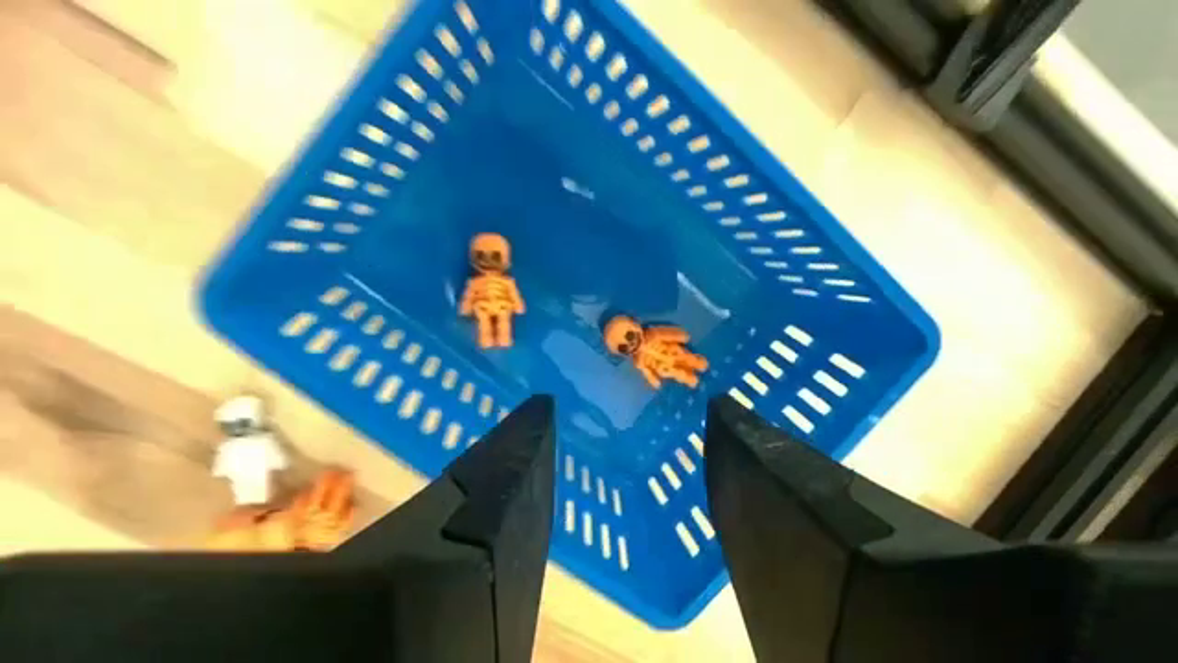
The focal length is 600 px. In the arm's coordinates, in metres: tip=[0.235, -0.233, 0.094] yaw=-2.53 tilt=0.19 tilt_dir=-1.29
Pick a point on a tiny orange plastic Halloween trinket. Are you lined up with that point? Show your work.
Tiny orange plastic Halloween trinket: at (492, 302)
Spot straight below the gripper: (598, 333)
Gap right in the picture: about -0.034 m
Gap up in the picture: about 0.013 m
Picture right, in the arm's axes = (cos(yaw), sin(yaw)) = (cos(-2.53), sin(-2.53)) = (-0.819, -0.574)
Picture up, in the arm's axes = (-sin(yaw), cos(yaw)) = (0.574, -0.819)
Move = gap right * picture right + gap up * picture up = -0.034 * (-0.819, -0.574) + 0.013 * (0.574, -0.819) = (0.035, 0.009) m
Target = tip + move = (0.235, -0.233) + (0.035, 0.009) = (0.270, -0.224) m
Length of the move = sqrt(0.035^2 + 0.009^2) = 0.036 m
Lined up (within 0.02 m)? 0.036 >= 0.02, so no
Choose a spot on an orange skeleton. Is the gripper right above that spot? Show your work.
Orange skeleton: at (652, 347)
Spot straight below the gripper: (598, 333)
Gap right in the picture: about 0.019 m
Gap up in the picture: about -0.003 m
Picture right, in the arm's axes = (cos(yaw), sin(yaw)) = (cos(-2.53), sin(-2.53)) = (-0.819, -0.574)
Picture up, in the arm's axes = (-sin(yaw), cos(yaw)) = (0.574, -0.819)
Move = gap right * picture right + gap up * picture up = 0.019 * (-0.819, -0.574) + (-0.003) * (0.574, -0.819) = (-0.017, -0.008) m
Target = tip + move = (0.235, -0.233) + (-0.017, -0.008) = (0.218, -0.241) m
Length of the move = sqrt((-0.017)^2 + (-0.008)^2) = 0.019 m
Lined up (within 0.02 m)? 0.019 < 0.02, so yes
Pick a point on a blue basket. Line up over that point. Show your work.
Blue basket: at (525, 127)
Spot straight below the gripper: (598, 333)
Gap right in the picture: about -0.023 m
Gap up in the picture: about 0.066 m
Picture right, in the arm's axes = (cos(yaw), sin(yaw)) = (cos(-2.53), sin(-2.53)) = (-0.819, -0.574)
Picture up, in the arm's axes = (-sin(yaw), cos(yaw)) = (0.574, -0.819)
Move = gap right * picture right + gap up * picture up = -0.023 * (-0.819, -0.574) + 0.066 * (0.574, -0.819) = (0.057, -0.041) m
Target = tip + move = (0.235, -0.233) + (0.057, -0.041) = (0.292, -0.274) m
Length of the move = sqrt(0.057^2 + (-0.041)^2) = 0.070 m
Lined up already (within 0.02 m)? 0.070 >= 0.02, so no
